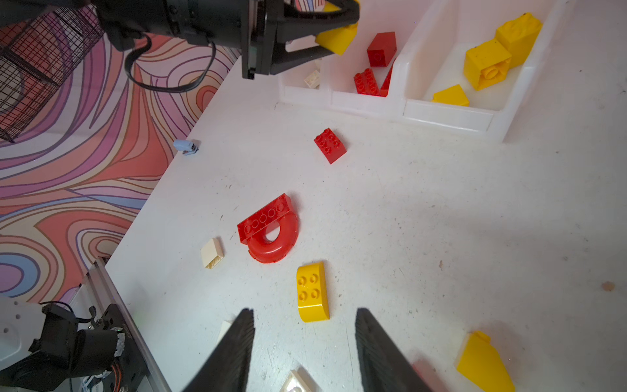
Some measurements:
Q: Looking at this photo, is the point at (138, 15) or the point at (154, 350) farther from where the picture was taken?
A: The point at (154, 350).
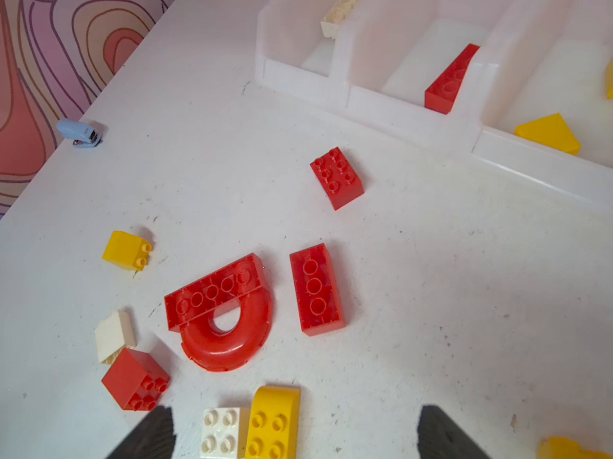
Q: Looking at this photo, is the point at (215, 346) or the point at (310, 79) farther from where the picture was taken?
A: The point at (310, 79).
